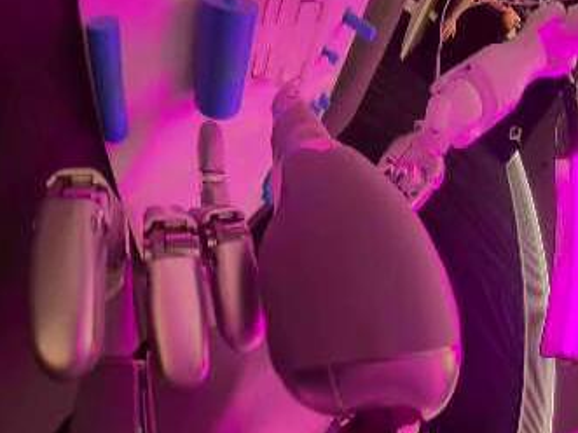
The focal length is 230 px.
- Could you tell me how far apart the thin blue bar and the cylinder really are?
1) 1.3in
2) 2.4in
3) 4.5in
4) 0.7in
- 2
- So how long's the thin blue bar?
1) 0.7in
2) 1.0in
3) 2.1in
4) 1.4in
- 3
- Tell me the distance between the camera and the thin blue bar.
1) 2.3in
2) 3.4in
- 2
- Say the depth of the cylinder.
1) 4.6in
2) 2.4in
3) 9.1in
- 1
